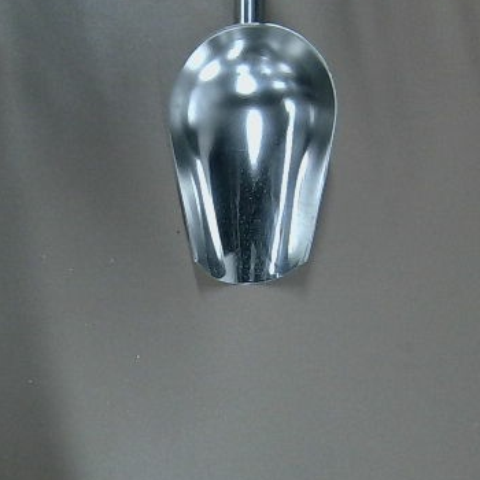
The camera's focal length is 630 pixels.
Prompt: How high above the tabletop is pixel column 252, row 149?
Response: 30 mm

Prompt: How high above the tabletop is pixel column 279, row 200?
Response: 26 mm

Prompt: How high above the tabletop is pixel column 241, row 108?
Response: 33 mm

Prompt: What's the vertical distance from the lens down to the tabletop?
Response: 405 mm

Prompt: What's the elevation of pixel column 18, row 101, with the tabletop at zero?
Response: 0 mm

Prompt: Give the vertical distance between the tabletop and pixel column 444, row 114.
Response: 0 mm

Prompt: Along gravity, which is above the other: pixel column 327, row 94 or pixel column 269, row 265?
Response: pixel column 327, row 94

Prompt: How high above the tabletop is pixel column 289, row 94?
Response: 38 mm

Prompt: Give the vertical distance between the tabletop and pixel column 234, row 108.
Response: 33 mm

